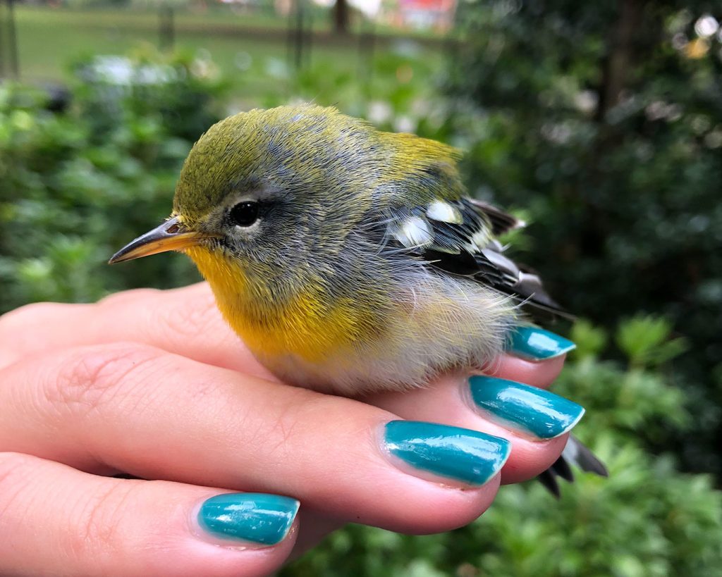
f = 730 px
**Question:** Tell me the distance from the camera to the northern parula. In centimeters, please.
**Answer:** 9.3 centimeters

